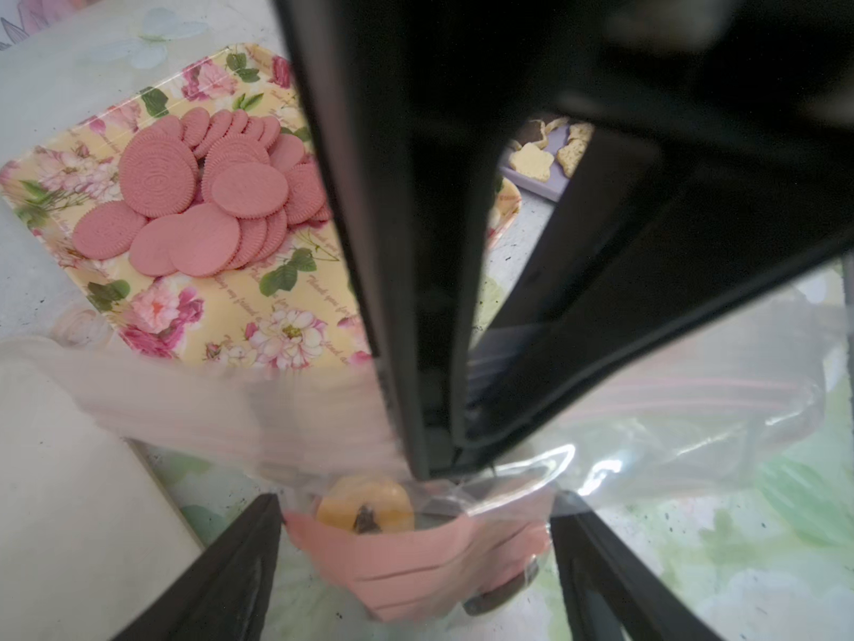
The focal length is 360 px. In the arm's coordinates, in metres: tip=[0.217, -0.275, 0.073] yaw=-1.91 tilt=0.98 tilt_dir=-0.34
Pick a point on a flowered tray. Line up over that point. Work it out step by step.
Flowered tray: at (272, 314)
Going straight down, the gripper lands at: (420, 517)
Offset right in the picture ≈ -0.082 m
Offset up in the picture ≈ 0.093 m
Picture right, in the arm's axes = (cos(yaw), sin(yaw)) = (cos(-1.91), sin(-1.91)) = (-0.333, -0.943)
Picture up, in the arm's axes = (-sin(yaw), cos(yaw)) = (0.943, -0.333)
Move = offset right × picture right + offset up × picture up = -0.082 × (-0.333, -0.943) + 0.093 × (0.943, -0.333) = (0.115, 0.046) m
Goal = tip + move = (0.217, -0.275) + (0.115, 0.046) = (0.332, -0.229) m
Distance to move = √(0.115² + 0.046²) = 0.124 m
Lined up before moving (within 0.02 m)? 0.124 ≥ 0.02, so no
